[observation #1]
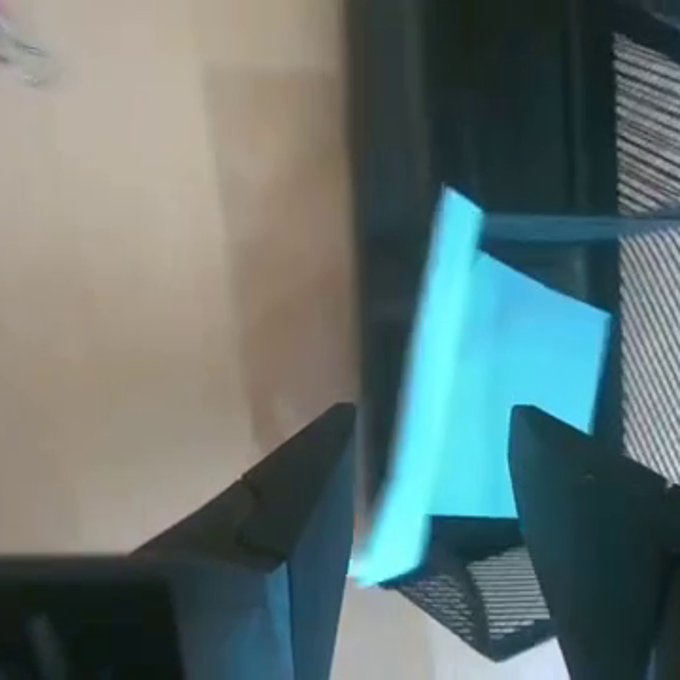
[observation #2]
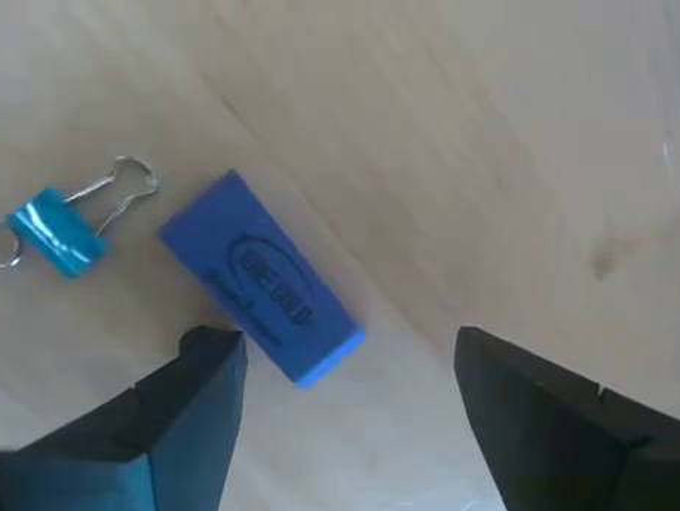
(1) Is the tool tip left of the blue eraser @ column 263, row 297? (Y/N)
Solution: N.
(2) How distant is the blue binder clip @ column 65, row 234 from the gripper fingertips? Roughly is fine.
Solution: 65 mm.
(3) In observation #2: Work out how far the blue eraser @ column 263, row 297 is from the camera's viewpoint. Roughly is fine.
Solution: 93 mm.
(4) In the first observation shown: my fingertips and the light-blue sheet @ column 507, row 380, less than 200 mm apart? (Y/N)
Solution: Y.
